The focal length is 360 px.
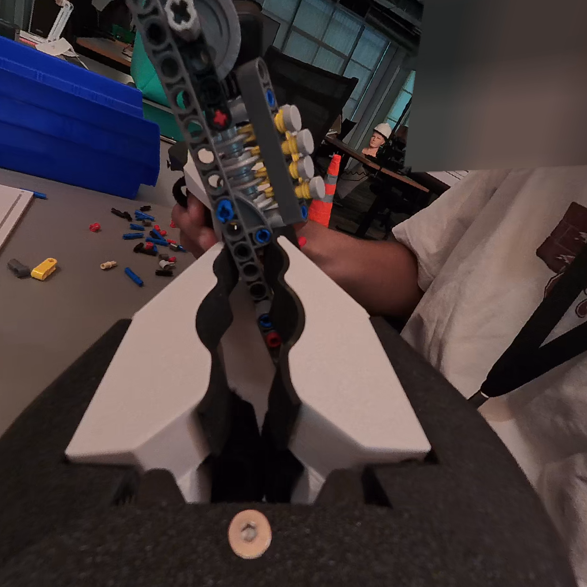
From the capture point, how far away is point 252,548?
2.07 inches

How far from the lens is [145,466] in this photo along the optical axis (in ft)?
0.20

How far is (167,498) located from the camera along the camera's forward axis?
0.182ft

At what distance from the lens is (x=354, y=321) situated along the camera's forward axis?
9.8 centimetres

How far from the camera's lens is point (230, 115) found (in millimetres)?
106

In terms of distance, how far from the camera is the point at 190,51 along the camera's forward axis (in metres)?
0.10

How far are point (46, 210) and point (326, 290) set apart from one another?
34.8 centimetres

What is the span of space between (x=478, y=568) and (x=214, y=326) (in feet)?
0.24

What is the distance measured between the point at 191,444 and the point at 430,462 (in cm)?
4.4

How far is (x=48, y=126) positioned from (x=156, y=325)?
1.272 ft

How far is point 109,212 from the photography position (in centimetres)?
38.0

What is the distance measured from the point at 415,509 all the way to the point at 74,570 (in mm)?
50

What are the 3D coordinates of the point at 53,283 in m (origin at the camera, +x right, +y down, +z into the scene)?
(-0.187, -0.008, 0.253)

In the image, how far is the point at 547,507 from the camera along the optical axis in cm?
27.9

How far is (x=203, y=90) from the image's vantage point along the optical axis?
3.97 inches

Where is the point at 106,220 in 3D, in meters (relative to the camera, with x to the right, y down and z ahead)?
(-0.207, -0.080, 0.364)

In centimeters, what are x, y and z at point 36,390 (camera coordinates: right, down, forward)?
(-14.4, 5.4, 18.3)
